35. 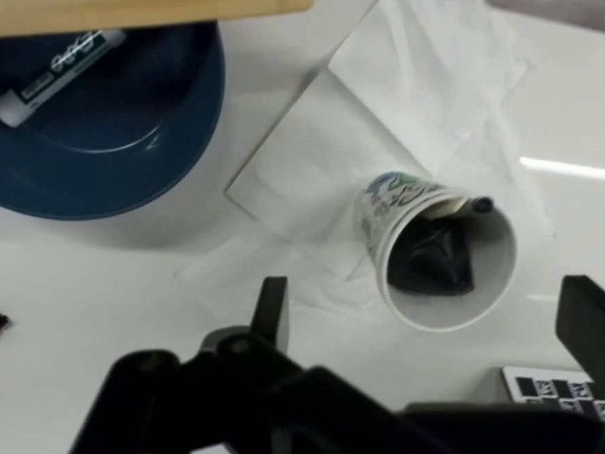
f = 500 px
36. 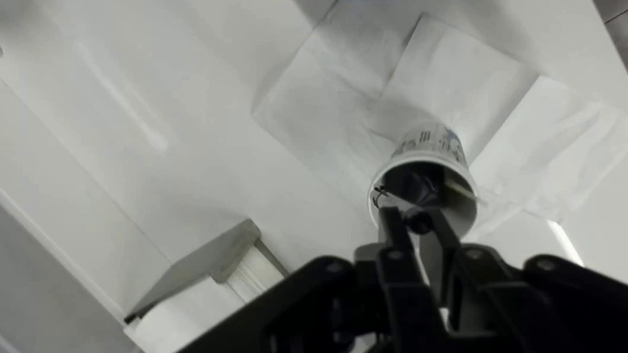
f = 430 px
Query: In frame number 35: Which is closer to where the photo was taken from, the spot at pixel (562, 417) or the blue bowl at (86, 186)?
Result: The closer one is the spot at pixel (562, 417).
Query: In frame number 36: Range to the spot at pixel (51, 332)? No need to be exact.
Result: I'd estimate 65 centimeters.
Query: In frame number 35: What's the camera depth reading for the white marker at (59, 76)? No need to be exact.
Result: Maybe 32 centimeters.
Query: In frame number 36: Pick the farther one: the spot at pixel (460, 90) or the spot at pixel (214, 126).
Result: The more distant is the spot at pixel (214, 126).
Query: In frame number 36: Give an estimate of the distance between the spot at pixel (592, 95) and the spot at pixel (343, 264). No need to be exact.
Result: Best guess: 37 centimeters.
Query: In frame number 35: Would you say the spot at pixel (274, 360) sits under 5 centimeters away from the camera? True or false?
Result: false
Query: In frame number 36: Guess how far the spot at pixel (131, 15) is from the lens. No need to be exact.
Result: It's roughly 49 centimeters from the lens.
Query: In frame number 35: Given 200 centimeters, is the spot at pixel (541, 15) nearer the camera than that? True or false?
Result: true
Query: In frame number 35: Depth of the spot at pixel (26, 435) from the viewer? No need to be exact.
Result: Depth: 43 centimeters.
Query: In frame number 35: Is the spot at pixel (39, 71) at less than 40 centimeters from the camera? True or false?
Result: true
